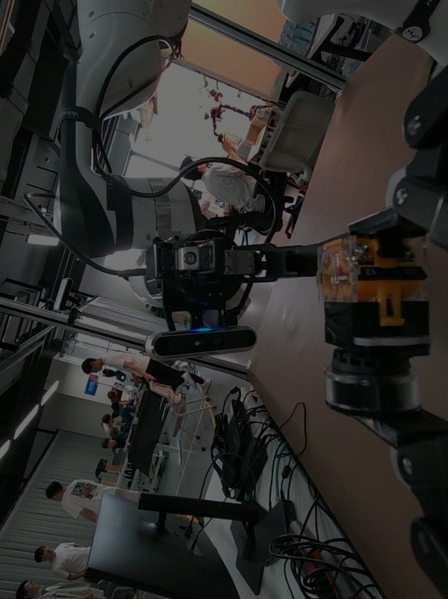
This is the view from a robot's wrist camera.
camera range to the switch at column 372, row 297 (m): 0.13
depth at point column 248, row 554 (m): 1.01
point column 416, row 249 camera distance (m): 0.13
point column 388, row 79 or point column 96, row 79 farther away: point column 388, row 79
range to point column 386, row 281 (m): 0.13
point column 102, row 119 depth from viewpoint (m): 0.43
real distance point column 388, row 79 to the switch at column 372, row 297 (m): 1.21
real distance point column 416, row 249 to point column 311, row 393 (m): 0.88
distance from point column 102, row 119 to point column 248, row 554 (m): 1.12
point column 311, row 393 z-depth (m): 0.96
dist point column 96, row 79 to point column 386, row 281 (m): 0.42
